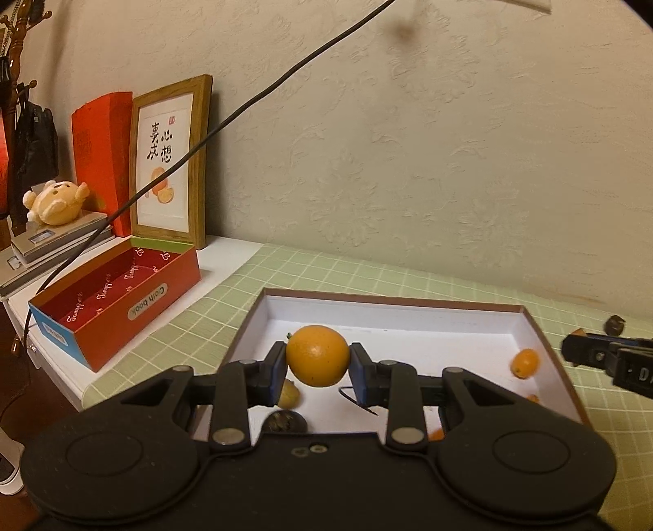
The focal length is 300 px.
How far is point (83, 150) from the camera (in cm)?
57.0
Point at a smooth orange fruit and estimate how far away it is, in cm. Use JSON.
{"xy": [316, 351], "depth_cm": 13.7}
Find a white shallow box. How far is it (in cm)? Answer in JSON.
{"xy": [479, 338], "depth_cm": 33.5}
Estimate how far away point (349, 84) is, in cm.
41.5
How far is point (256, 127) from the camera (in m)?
0.502
